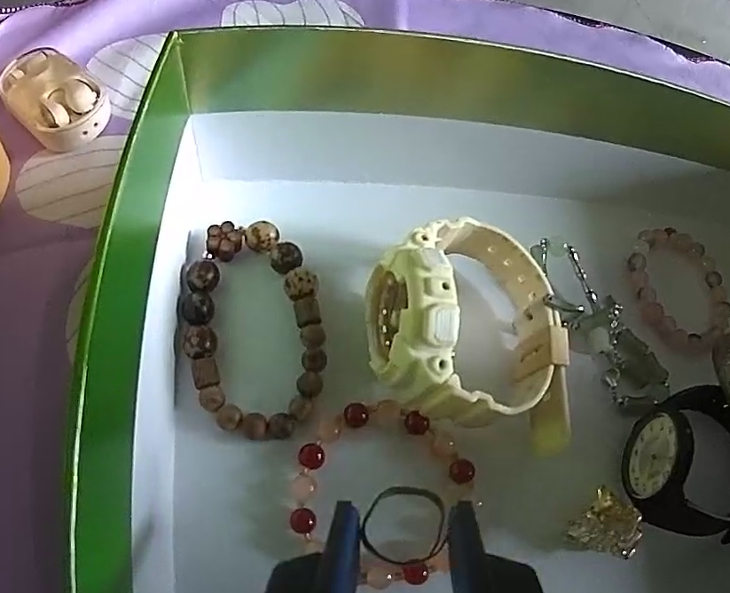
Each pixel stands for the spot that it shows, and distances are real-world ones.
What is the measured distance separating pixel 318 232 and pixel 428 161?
0.049 meters

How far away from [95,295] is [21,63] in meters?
0.203

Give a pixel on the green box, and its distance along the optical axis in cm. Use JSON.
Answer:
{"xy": [118, 313], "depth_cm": 11.4}

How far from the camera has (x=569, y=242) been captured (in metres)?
0.209

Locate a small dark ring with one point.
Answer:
(404, 524)

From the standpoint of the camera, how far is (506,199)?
21.5cm

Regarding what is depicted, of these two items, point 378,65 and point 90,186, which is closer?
point 378,65

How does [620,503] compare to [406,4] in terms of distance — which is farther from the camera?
[406,4]

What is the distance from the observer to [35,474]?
147mm

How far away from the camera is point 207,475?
6.00 inches

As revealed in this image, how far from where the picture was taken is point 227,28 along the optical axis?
14.4 centimetres

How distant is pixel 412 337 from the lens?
142 mm

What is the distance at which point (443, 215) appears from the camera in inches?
8.14

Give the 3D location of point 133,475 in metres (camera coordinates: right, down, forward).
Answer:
(-0.056, 0.041, 0.117)

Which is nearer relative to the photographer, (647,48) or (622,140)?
(622,140)

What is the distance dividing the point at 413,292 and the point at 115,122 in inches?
6.59

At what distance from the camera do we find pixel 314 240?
195mm

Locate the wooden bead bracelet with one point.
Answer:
(251,331)

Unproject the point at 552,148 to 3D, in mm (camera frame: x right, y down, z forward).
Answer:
(69, -58, 193)

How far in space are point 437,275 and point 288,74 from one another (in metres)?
0.080
